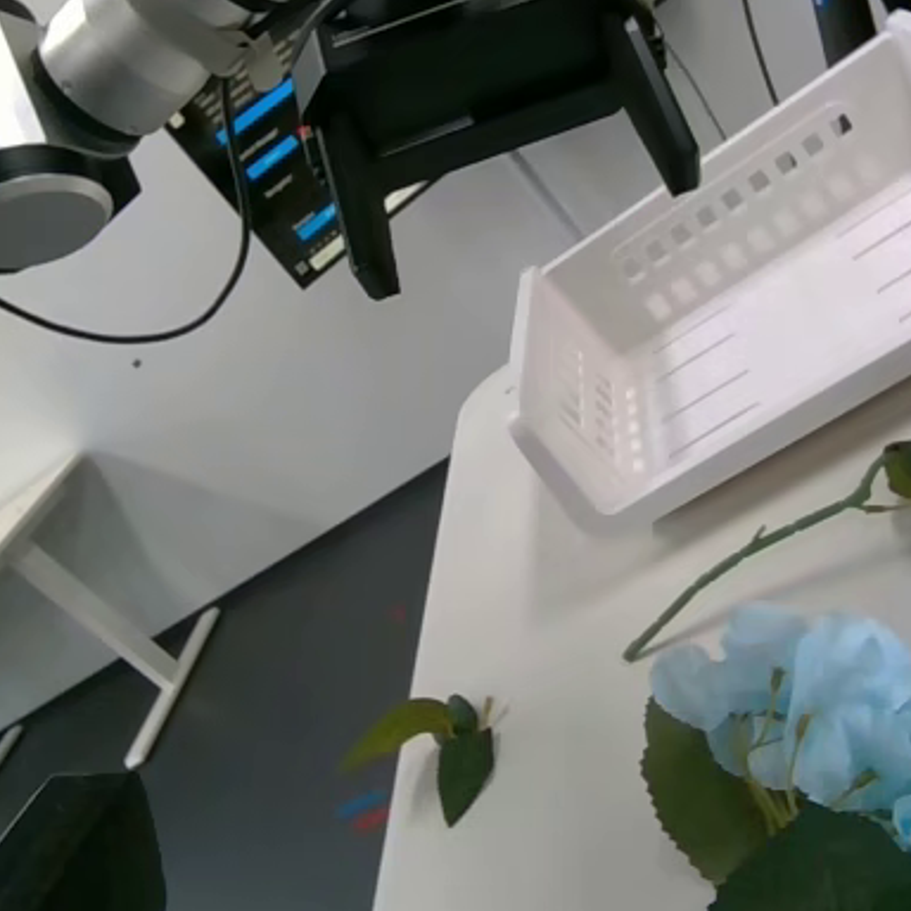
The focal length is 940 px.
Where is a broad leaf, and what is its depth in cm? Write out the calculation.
Location: (717, 822)
Edge pixels: (657, 816), (718, 763)
Span in pixels = √((718 − 657)² + (816 − 763)²) = 81 px
Actual span ≈ 3.5 cm
Depth = focal length × actual span / span in pixels = 940 × 3.5 / 81 = 40.6 cm
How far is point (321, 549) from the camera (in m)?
2.96
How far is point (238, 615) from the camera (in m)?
2.96
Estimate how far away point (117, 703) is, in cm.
303.1
